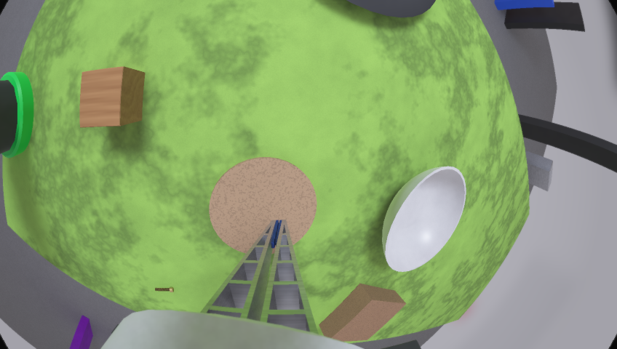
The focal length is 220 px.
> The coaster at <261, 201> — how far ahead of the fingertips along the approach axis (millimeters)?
20
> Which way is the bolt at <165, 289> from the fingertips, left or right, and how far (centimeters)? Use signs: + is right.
-13.6
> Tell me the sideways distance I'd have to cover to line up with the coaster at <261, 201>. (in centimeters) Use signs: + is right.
-1.7
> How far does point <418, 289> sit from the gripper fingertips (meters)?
0.367
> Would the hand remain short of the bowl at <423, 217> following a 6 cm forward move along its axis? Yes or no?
Yes.
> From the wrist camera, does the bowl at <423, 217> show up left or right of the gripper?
right
